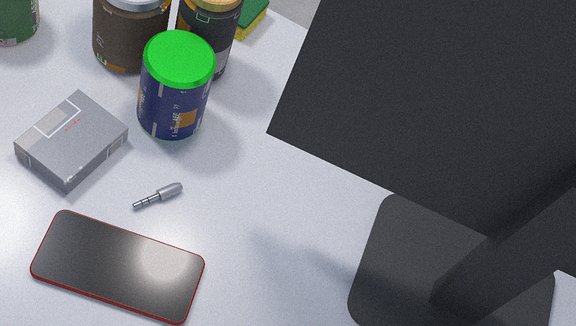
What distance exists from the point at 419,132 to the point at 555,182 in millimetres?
116

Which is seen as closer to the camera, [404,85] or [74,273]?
[404,85]

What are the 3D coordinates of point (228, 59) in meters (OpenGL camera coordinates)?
(-0.072, 0.126, -0.881)

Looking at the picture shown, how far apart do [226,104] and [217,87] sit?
0.081ft

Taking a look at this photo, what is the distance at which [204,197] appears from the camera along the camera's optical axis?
30.73 inches

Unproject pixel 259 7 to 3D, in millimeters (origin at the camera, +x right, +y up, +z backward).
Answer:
(-36, 193, -894)

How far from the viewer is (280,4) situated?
1777 mm

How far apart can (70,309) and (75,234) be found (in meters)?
0.07

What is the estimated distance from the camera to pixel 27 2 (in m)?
0.77

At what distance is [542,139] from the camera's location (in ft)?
1.83

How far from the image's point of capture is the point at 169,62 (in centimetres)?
72.1

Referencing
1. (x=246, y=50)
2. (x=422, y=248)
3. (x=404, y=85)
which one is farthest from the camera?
(x=246, y=50)

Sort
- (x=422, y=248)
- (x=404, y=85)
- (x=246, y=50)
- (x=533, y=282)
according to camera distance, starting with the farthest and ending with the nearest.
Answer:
(x=246, y=50) → (x=422, y=248) → (x=533, y=282) → (x=404, y=85)

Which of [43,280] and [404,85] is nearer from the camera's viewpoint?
[404,85]

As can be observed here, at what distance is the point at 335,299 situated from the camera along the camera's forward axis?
2.491 ft

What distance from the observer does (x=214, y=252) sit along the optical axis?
0.75 metres

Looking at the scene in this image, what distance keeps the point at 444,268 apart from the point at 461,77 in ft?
1.06

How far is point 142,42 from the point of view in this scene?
785mm

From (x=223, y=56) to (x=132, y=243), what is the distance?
0.24 meters

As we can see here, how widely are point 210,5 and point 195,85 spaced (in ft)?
0.28

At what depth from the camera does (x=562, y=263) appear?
24.77 inches

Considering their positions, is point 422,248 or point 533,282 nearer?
point 533,282

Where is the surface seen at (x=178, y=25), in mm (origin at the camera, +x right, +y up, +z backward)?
(-119, 150, -785)
